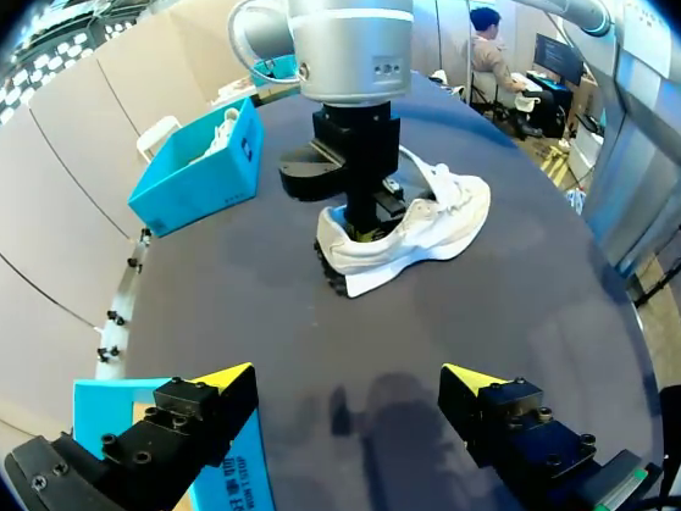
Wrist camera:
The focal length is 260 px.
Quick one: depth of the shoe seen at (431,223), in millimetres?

297 mm

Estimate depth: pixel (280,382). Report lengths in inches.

12.0 in

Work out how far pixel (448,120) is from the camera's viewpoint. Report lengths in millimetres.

593 mm

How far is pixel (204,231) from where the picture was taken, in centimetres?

51.7 cm

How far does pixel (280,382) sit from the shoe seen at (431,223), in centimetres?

27.9 cm

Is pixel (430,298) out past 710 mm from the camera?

no

